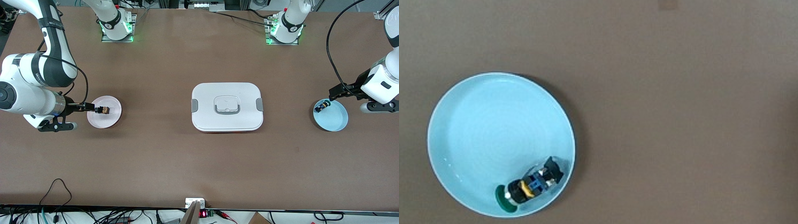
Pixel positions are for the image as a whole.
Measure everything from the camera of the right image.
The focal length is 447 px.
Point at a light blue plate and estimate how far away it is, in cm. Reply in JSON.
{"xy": [479, 126], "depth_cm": 56.2}
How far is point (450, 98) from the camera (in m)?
0.546
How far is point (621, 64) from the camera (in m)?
0.545
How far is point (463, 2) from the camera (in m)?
0.542
